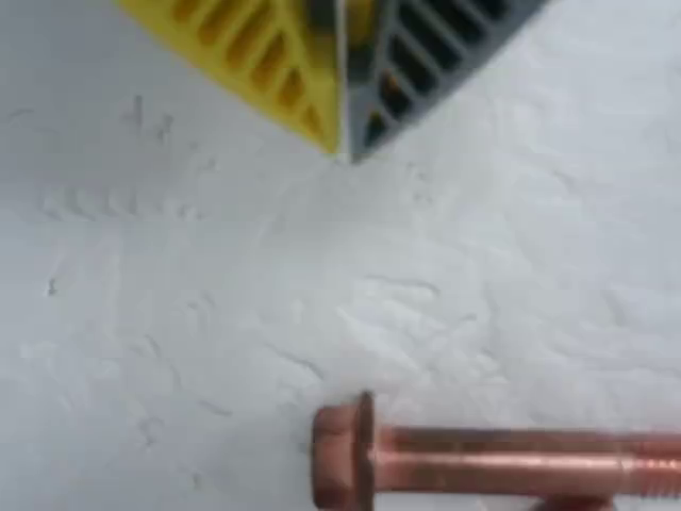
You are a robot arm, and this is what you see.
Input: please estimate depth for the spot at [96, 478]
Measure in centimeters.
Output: Around 14.0 centimeters.
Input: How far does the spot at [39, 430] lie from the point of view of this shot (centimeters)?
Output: 14.3 centimeters or so.
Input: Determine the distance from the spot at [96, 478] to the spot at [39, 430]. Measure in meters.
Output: Looks like 0.022 meters.
